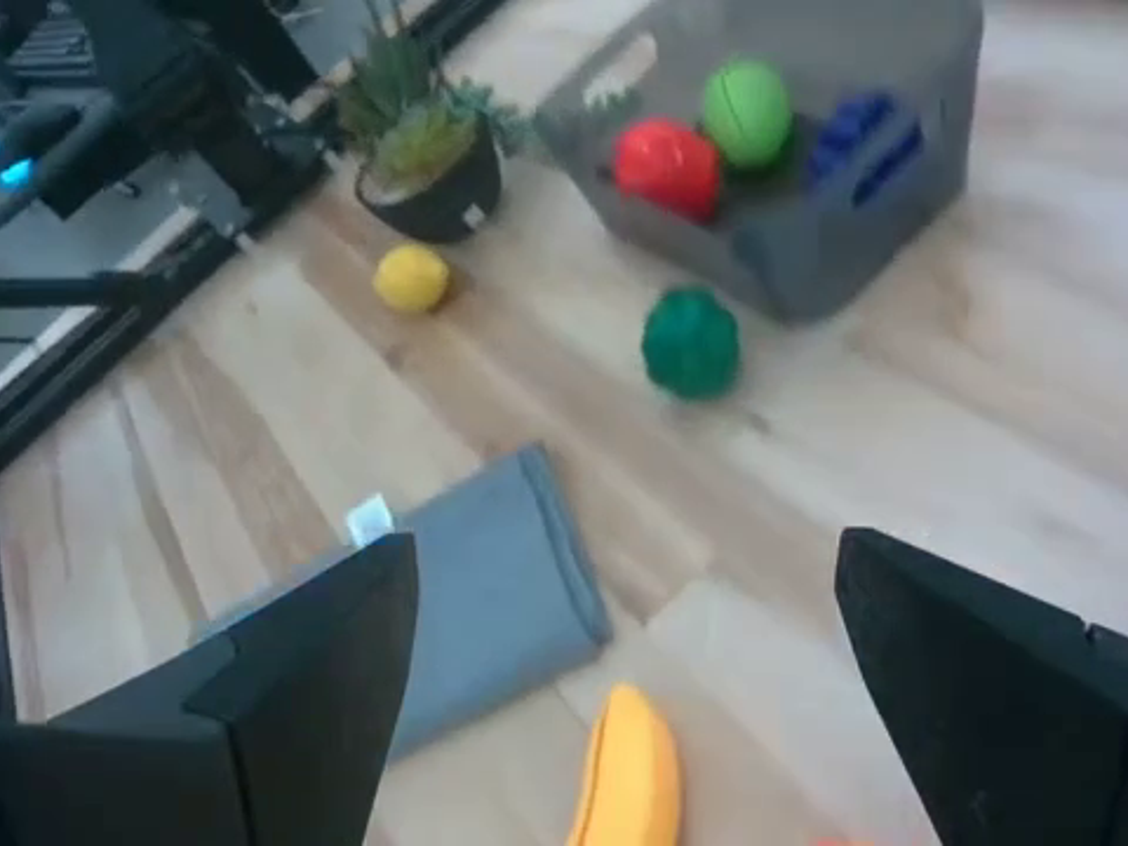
Q: Does the light green fruit located at (746, 102) measure less than 33 millimeters in width?
A: no
Q: I'm curious, is the red fruit located at (666, 168) narrower than 25 millimeters?
A: no
Q: Would the light green fruit located at (746, 102) have to shift to the right or to the left to be centred horizontally in the shot?
A: left
